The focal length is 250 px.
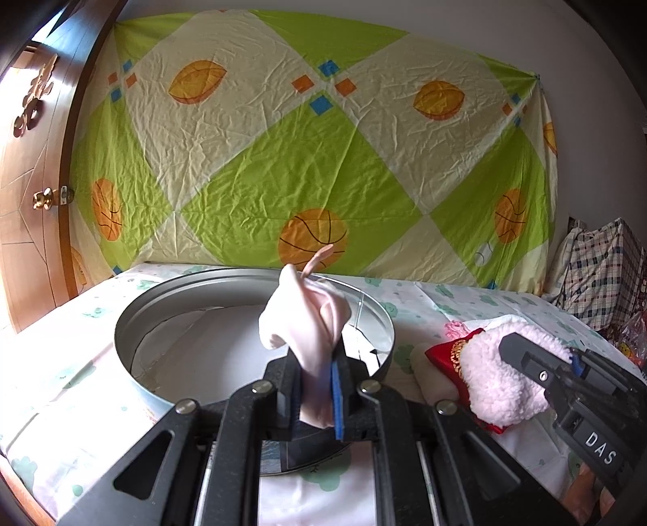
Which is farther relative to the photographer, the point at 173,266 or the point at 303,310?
the point at 173,266

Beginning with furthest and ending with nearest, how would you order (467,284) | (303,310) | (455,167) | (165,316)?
1. (467,284)
2. (455,167)
3. (165,316)
4. (303,310)

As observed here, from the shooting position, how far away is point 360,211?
497 mm

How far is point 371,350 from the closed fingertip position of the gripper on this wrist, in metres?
0.155

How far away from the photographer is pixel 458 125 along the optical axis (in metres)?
0.432

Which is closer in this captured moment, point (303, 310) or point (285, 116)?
point (303, 310)

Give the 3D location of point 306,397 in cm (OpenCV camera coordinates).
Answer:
(-0.4, 5.1, 9.7)

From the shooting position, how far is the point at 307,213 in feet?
1.620

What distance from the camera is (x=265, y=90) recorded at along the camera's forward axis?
401 mm

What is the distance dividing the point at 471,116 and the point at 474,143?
74 mm

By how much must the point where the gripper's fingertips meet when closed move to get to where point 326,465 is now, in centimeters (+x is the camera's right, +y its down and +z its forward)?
(0.7, 9.9, 0.7)

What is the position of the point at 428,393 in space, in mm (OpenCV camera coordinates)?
(107, 111, 199)

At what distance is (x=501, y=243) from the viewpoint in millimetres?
538

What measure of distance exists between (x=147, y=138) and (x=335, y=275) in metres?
0.565

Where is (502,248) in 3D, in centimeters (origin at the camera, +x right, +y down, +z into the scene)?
(51.8, -7.8, 54.3)

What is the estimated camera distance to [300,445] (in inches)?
4.80

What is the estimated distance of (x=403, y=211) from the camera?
50.3 centimetres

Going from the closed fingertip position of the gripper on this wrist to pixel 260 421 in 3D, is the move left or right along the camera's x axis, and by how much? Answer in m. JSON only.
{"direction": "left", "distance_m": 0.018}

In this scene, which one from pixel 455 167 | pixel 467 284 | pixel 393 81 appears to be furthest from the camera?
pixel 467 284

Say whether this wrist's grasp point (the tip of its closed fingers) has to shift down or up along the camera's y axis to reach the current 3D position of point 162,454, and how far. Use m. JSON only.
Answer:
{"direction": "down", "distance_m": 0.018}

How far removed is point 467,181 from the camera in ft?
1.575

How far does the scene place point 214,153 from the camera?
44.0cm

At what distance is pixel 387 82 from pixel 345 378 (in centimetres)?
57.9

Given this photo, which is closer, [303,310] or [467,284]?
[303,310]

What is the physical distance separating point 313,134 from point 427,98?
28.5 centimetres

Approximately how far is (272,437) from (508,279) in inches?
30.31

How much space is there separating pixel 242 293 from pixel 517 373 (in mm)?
336
